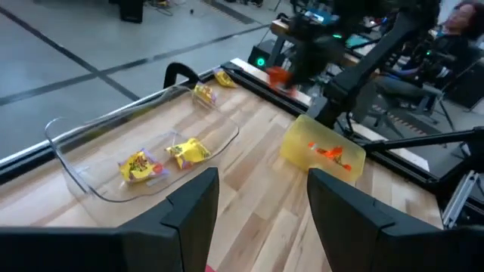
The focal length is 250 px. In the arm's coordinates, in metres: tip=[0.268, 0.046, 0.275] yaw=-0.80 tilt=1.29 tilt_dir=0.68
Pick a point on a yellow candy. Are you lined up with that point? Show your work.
Yellow candy: at (190, 153)
Spot straight below the gripper: below the picture
Offset right in the picture ≈ -0.039 m
Offset up in the picture ≈ 0.283 m
Picture right, in the arm's axes = (cos(yaw), sin(yaw)) = (cos(-0.80), sin(-0.80)) = (0.697, -0.717)
Picture up, in the arm's axes = (-sin(yaw), cos(yaw)) = (0.717, 0.697)
Move = offset right · picture right + offset up · picture up = -0.039 · (0.697, -0.717) + 0.283 · (0.717, 0.697) = (0.176, 0.225) m
Target = tip + move = (0.268, 0.046) + (0.176, 0.225) = (0.444, 0.271) m
Length of the move = √(0.176² + 0.225²) = 0.286 m
Lined up (within 0.02 m)? 0.286 ≥ 0.02, so no
